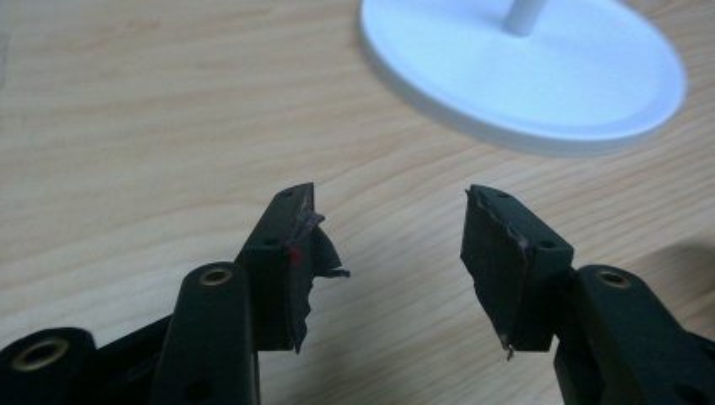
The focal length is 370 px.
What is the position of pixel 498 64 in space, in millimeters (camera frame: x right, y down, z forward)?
(85, -83, 221)

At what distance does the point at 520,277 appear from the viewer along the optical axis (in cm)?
7.5

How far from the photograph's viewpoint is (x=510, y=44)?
234mm

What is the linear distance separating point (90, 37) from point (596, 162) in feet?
0.988

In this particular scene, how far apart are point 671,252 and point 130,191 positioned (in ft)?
0.803

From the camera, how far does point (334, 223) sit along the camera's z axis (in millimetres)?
160

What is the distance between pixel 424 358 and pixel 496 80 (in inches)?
6.37

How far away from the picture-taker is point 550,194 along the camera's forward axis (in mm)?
179

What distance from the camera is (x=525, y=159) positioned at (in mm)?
191

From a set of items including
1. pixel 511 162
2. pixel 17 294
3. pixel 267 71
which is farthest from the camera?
pixel 267 71

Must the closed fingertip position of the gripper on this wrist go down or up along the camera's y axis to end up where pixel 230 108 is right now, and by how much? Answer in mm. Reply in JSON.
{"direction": "up", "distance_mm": 52}

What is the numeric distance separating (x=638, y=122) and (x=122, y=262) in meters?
0.262

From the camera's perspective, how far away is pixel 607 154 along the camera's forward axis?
19.8 centimetres

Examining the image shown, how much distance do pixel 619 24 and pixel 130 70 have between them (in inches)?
12.83

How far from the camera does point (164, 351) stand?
5.4 centimetres

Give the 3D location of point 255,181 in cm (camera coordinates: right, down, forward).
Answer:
(-4.7, -1.0, 16.9)

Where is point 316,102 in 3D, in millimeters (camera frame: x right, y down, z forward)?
(-23, -56, 203)

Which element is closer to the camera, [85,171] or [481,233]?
[481,233]

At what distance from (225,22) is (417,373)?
0.779ft

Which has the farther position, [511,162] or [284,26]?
[284,26]

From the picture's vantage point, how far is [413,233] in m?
0.160

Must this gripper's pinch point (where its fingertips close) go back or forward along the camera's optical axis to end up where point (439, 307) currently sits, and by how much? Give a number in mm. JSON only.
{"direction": "forward", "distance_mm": 31}

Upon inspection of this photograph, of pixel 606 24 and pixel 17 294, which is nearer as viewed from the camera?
pixel 17 294

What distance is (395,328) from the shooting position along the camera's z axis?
136mm

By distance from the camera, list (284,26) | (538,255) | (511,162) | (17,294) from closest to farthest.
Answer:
(538,255) → (17,294) → (511,162) → (284,26)

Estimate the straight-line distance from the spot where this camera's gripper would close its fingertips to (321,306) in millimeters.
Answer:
52

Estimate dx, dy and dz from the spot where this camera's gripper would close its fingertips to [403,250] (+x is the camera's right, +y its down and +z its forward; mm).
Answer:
(10, 18, 43)
